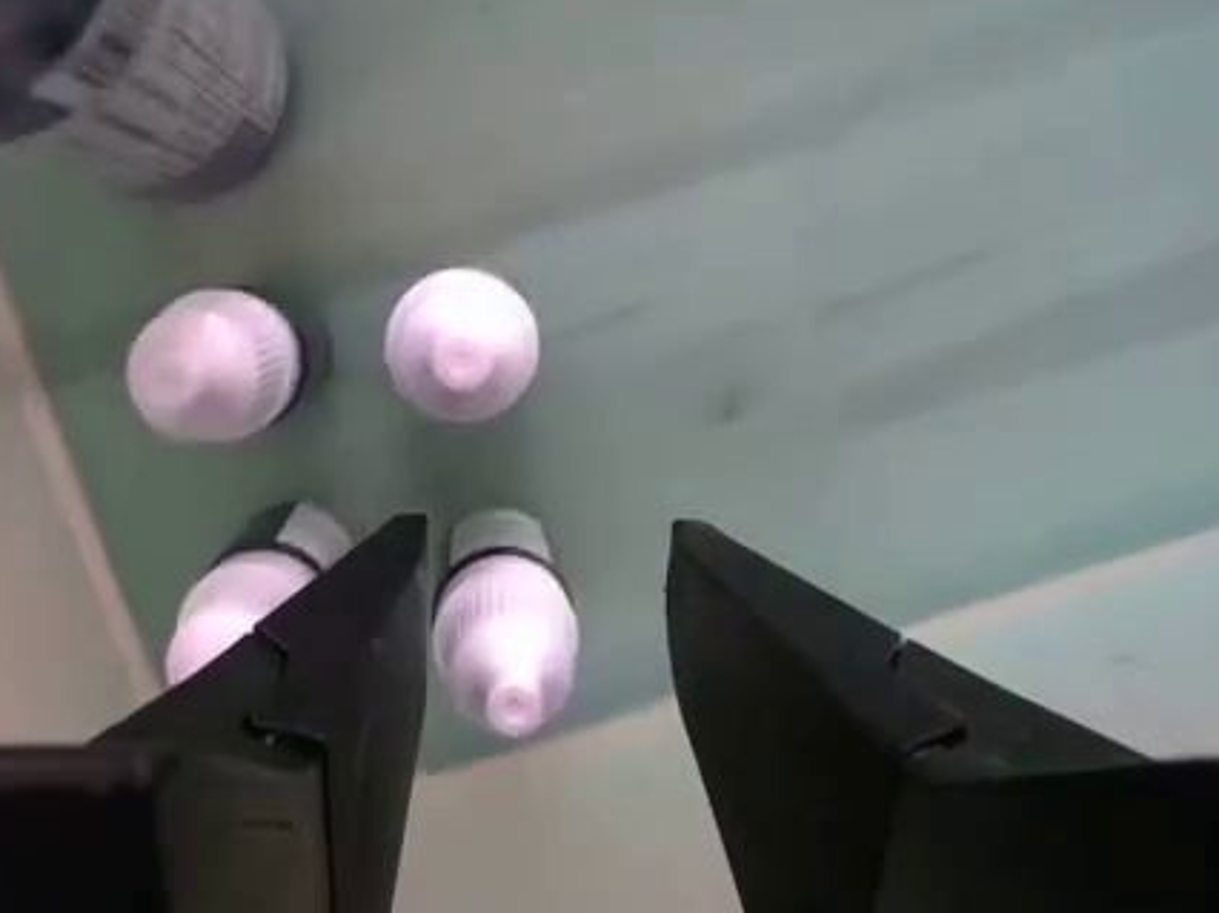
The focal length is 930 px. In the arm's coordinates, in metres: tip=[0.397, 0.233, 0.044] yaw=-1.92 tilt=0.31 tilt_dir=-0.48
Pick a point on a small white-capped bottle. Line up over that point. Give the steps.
Small white-capped bottle: pixel (462, 344)
Spot straight below the gripper: (562, 564)
Gap right in the picture ≈ -0.013 m
Gap up in the picture ≈ 0.026 m
Picture right, in the arm's axes = (cos(yaw), sin(yaw)) = (cos(-1.92), sin(-1.92)) = (-0.342, -0.940)
Picture up, in the arm's axes = (-sin(yaw), cos(yaw)) = (0.940, -0.342)
Move = gap right * picture right + gap up * picture up = -0.013 * (-0.342, -0.940) + 0.026 * (0.940, -0.342) = (0.029, 0.003) m
Target = tip + move = (0.397, 0.233) + (0.029, 0.003) = (0.426, 0.236) m
Distance to move = sqrt(0.029^2 + 0.003^2) = 0.029 m
Lined up to begin with (within 0.02 m)? 0.029 >= 0.02, so no
